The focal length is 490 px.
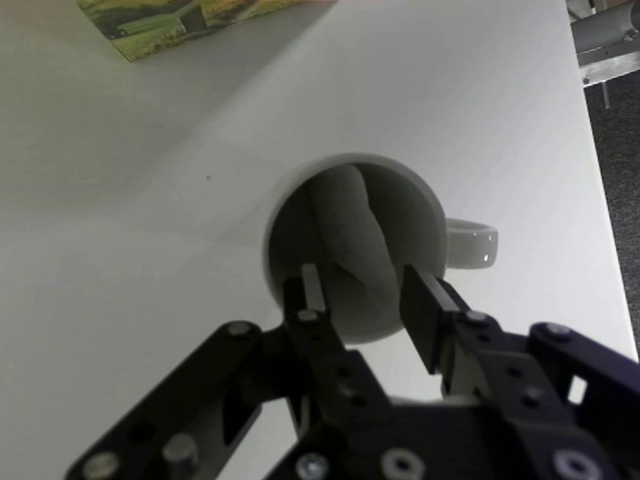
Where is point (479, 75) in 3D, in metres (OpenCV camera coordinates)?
(0.090, -0.094, 0.286)

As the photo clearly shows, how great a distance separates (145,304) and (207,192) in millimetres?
75

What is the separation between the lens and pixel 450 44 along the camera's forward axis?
0.922 feet

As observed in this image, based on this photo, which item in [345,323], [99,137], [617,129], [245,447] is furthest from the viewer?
[617,129]

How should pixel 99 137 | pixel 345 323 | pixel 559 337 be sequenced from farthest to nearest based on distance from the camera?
1. pixel 99 137
2. pixel 345 323
3. pixel 559 337

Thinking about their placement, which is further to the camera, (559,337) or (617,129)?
(617,129)

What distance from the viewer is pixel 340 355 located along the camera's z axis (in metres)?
0.106

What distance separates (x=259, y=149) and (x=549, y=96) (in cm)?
17.1

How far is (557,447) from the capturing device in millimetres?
82

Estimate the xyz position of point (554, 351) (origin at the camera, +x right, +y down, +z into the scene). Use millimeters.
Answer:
(57, 27, 124)

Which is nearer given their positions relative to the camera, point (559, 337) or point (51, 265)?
point (559, 337)

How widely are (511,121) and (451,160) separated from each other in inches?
1.60

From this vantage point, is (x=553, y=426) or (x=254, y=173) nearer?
(x=553, y=426)

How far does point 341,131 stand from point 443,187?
7.0 centimetres

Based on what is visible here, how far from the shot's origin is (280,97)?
0.888 ft

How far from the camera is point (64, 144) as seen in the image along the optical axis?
0.256 m

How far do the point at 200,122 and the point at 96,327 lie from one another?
13.3 centimetres

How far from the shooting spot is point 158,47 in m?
0.245

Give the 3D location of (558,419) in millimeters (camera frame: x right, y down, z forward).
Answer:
(43, 32, 92)

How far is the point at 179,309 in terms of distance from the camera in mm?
282

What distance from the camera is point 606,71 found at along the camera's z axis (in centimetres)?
96.7

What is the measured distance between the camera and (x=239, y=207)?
0.277 metres

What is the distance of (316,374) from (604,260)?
0.897ft
